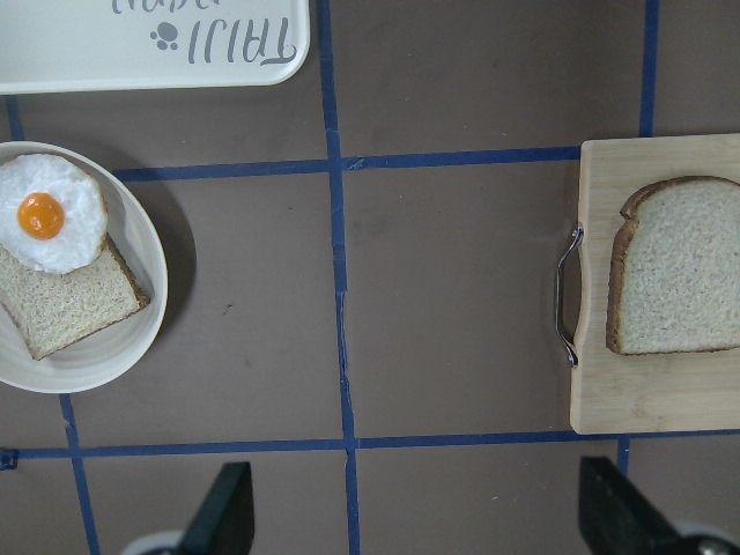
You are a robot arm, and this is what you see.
Prompt: Relative to the camera, is point (276, 465) nearer than point (222, 22)?
(1) Yes
(2) No
Response: (2)

Prompt: Camera distance of point (722, 69)?
(1) 0.395 metres
(2) 0.274 metres
Response: (1)

Prompt: From point (722, 69), how far is point (353, 415)?
(1) 0.269 metres
(2) 0.396 metres
Response: (2)

Prompt: what depth is point (265, 415) at
(1) 0.242 metres
(2) 0.463 metres
Response: (2)

Prompt: What's the camera depth reading for point (353, 415)?
(1) 0.896 metres
(2) 0.462 metres
(3) 1.735 metres
Response: (2)

